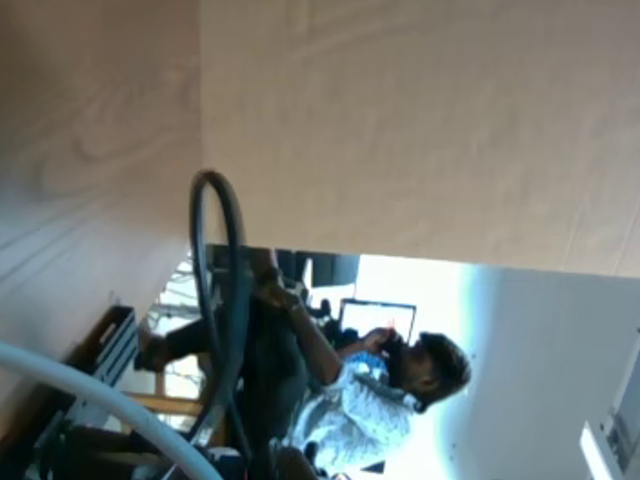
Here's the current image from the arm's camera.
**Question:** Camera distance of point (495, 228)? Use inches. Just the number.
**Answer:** 37.9

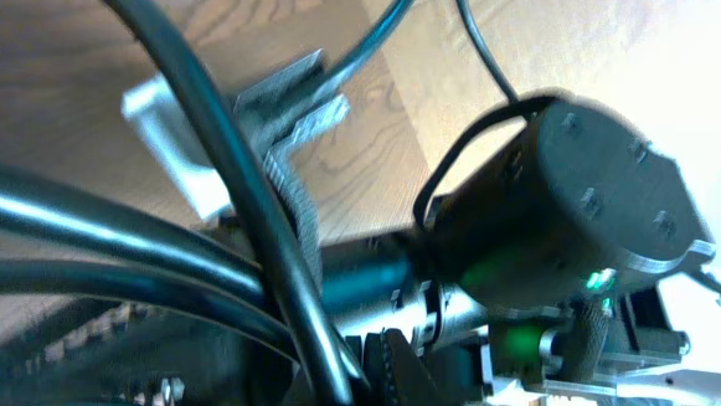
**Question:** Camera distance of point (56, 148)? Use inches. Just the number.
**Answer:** 10.3

